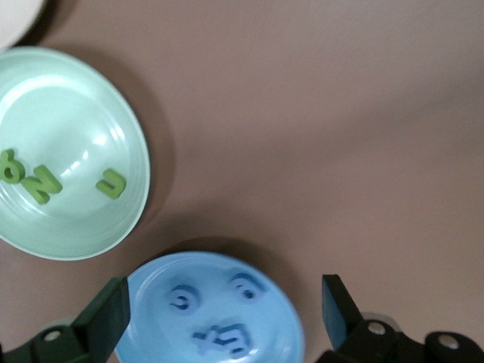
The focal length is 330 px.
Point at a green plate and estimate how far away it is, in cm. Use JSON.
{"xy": [46, 108], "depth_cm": 30.3}
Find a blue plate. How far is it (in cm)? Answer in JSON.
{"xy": [206, 308], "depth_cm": 33.5}
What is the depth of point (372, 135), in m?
0.280
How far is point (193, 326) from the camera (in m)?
0.342
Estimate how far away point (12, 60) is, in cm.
28.3
